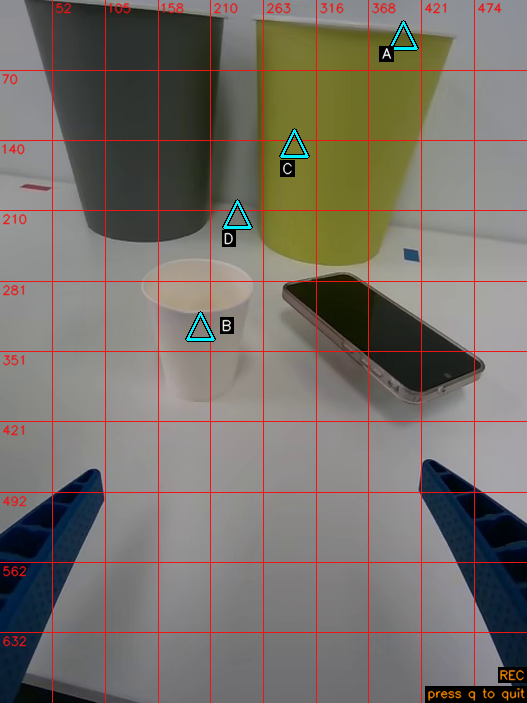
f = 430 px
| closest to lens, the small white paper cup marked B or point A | small white paper cup marked B |
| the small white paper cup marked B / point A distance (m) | 0.315 |
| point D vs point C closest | point C |
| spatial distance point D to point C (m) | 0.200 |
